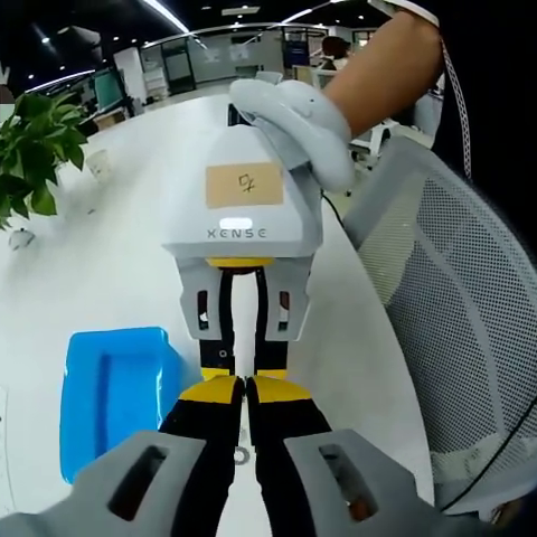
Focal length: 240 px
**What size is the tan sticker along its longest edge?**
About 2.5 cm

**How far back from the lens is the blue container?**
About 22.2 cm

